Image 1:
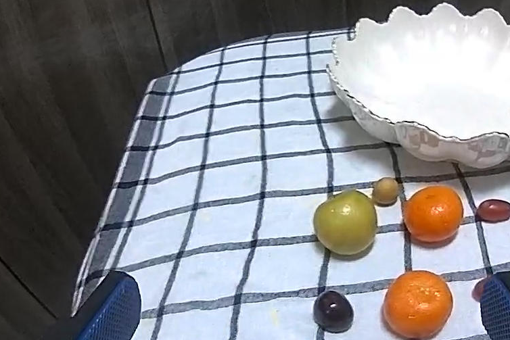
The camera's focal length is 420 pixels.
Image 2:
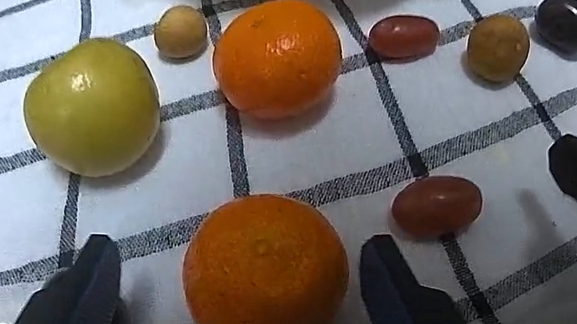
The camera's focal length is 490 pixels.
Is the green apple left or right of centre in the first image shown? right
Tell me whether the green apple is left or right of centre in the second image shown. left
